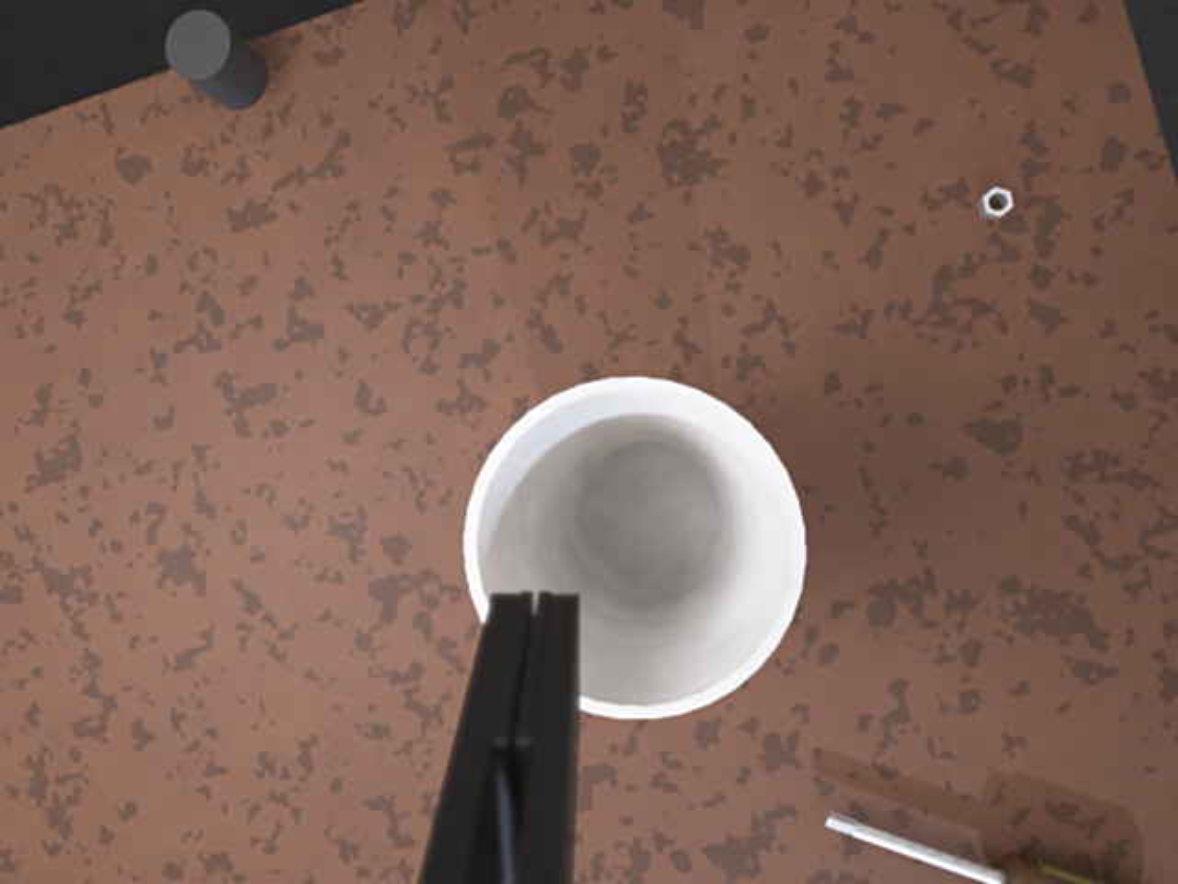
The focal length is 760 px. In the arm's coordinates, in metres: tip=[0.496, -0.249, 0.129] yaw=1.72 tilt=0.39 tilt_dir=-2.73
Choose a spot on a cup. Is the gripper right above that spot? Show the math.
Cup: pixel (643, 540)
Going straight down, the gripper lands at: (626, 526)
Error right in the image: about 0.006 m
Error up in the image: about -0.005 m
Image right, in the arm's axes = (cos(yaw), sin(yaw)) = (cos(1.72), sin(1.72)) = (-0.149, 0.989)
Image up, in the arm's axes = (-sin(yaw), cos(yaw)) = (-0.989, -0.149)
Move = error right * image right + error up * image up = 0.006 * (-0.149, 0.989) + (-0.005) * (-0.989, -0.149) = (0.004, 0.007) m
Goal = tip + move = (0.496, -0.249) + (0.004, 0.007) = (0.500, -0.242) m
Length of the move = sqrt(0.004^2 + 0.007^2) = 0.008 m
Lined up (within 0.02 m)? 0.008 < 0.02, so yes
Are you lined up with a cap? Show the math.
Cap: pixel (216, 59)
Going straight down, the gripper lands at: (626, 526)
Error right in the image: about -0.158 m
Error up in the image: about 0.181 m
Image right, in the arm's axes = (cos(yaw), sin(yaw)) = (cos(1.72), sin(1.72)) = (-0.149, 0.989)
Image up, in the arm's axes = (-sin(yaw), cos(yaw)) = (-0.989, -0.149)
Move = error right * image right + error up * image up = -0.158 * (-0.149, 0.989) + 0.181 * (-0.989, -0.149) = (-0.155, -0.183) m
Goal = tip + move = (0.496, -0.249) + (-0.155, -0.183) = (0.341, -0.432) m
Length of the move = sqrt((-0.155)^2 + (-0.183)^2) = 0.240 m
Lined up (within 0.02 m)? 0.240 >= 0.02, so no
